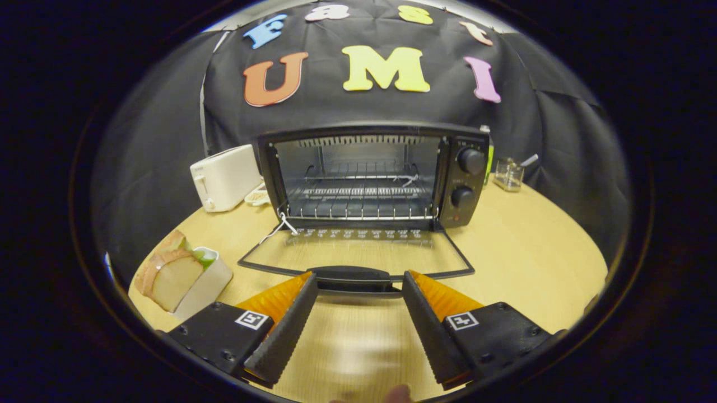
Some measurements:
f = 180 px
1. what is distance of the spot at pixel (362,302) to the camera
(Unit: cm)
18.6 cm.
2. what is distance of the door handle at (352,275) to the camera
(Unit: cm)
14.8 cm.
3. what is distance of the toaster oven at (373,173) to the camera
(Unit: cm)
46.2 cm.
4. what is distance of the white toaster at (224,178) to the camera
(Unit: cm)
35.7 cm.
5. what is distance of the spot at pixel (364,278) to the camera
(Unit: cm)
14.7 cm.
6. what is distance of the spot at pixel (474,122) to the camera
(Unit: cm)
59.2 cm.
7. Depth estimate for the spot at pixel (429,225), please. (Unit: cm)
29.1 cm.
